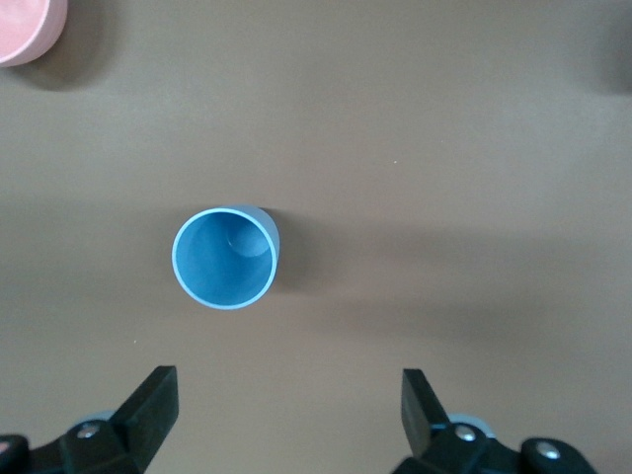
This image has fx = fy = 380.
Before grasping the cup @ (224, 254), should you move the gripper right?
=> No.
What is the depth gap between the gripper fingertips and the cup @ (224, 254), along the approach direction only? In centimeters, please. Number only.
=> 21.4
